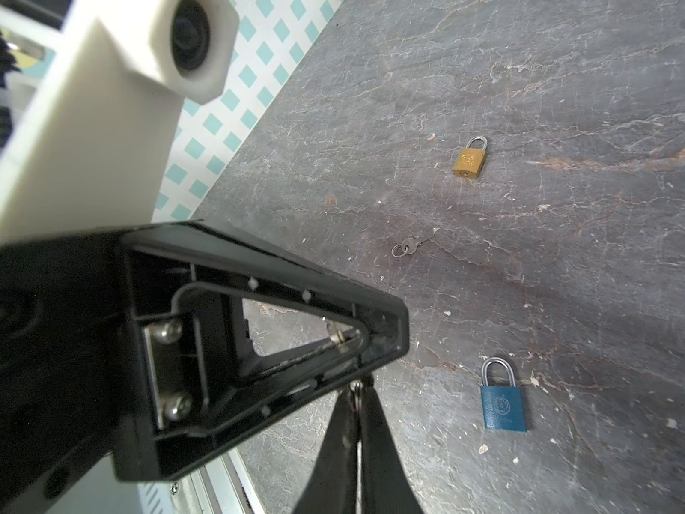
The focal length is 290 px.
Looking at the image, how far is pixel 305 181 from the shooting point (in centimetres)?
41.2

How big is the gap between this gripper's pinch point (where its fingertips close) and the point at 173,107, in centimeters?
11.5

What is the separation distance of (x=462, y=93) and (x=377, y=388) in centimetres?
30.7

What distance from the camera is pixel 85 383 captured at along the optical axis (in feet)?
0.245

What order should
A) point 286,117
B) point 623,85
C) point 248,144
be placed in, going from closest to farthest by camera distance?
1. point 623,85
2. point 286,117
3. point 248,144

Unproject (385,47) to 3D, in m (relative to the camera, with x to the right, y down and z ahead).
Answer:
(0.067, -0.306, 0.433)

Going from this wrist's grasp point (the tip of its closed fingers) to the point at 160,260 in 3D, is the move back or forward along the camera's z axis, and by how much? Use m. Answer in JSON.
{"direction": "back", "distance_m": 0.018}

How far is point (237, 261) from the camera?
0.080m

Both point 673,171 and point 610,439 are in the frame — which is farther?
point 673,171

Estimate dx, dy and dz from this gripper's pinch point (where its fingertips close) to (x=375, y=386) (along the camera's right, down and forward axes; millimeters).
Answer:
(24, 56, 152)

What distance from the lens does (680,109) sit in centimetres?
19.6

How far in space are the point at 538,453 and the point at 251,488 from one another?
24.4cm

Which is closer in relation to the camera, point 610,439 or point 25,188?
point 25,188

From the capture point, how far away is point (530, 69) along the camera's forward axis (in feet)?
0.913

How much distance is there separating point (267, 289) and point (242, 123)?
64.7cm

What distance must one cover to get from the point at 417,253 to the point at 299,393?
206 mm

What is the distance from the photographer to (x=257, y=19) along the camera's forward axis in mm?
572

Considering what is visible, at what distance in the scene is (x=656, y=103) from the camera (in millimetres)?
206

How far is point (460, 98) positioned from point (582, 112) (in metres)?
0.121

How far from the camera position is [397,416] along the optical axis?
9.04 inches

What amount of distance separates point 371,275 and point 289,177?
22.4cm

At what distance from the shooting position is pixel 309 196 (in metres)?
0.394

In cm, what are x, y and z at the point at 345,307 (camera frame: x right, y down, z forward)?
(0.1, 1.4, 8.8)

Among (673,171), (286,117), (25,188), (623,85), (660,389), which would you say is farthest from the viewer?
(286,117)

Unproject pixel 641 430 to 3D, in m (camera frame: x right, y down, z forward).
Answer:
(0.168, 0.091, 0.155)

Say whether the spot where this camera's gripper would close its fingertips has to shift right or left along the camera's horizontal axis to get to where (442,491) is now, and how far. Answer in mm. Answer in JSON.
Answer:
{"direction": "right", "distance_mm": 63}

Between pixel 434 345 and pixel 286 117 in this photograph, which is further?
pixel 286 117
